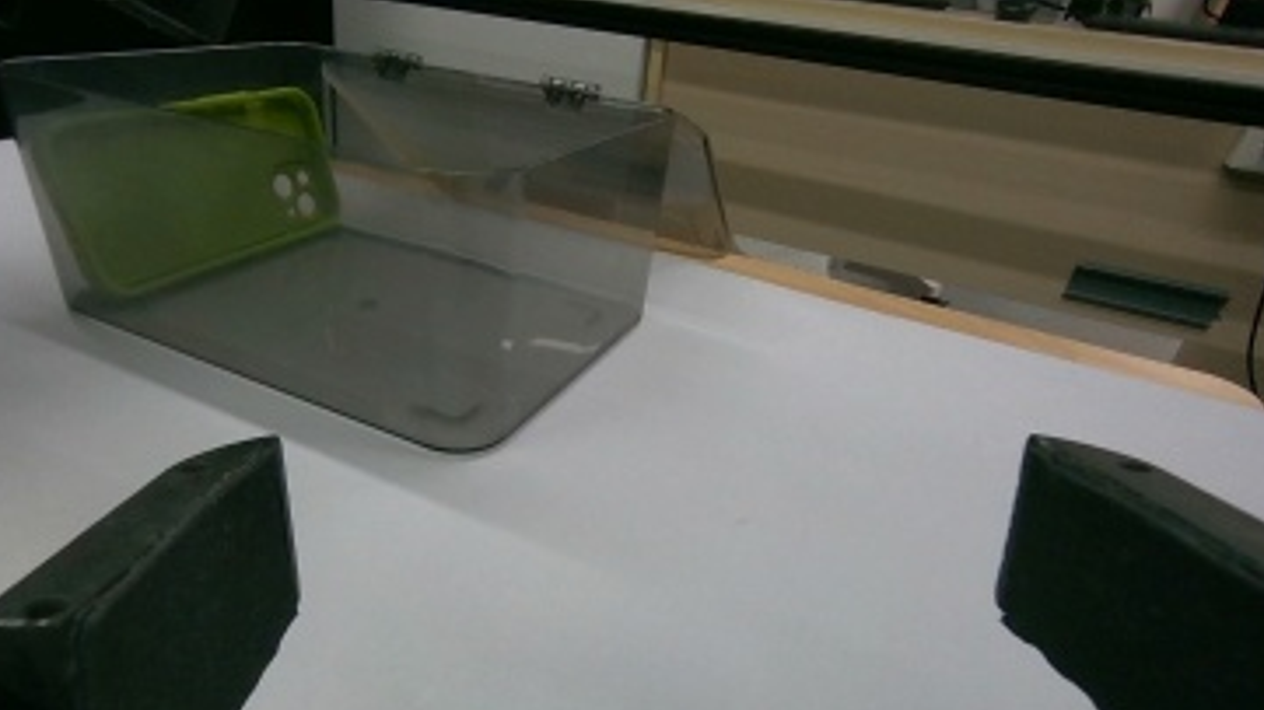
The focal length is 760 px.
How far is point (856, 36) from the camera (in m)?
0.995
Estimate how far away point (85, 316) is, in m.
0.330
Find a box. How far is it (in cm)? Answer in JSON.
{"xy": [355, 222], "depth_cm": 23.6}
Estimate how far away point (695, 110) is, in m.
1.444
